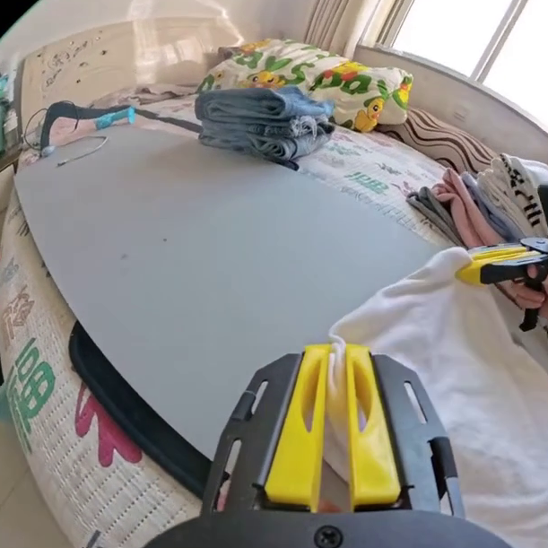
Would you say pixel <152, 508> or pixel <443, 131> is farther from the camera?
Pixel <443, 131>, I'd say.
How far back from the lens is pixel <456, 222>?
Around 50.8 centimetres.
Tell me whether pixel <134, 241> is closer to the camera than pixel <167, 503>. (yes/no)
No
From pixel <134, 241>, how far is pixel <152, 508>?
I get 32.7 centimetres.
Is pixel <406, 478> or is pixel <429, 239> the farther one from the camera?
Pixel <429, 239>, it's more distant.
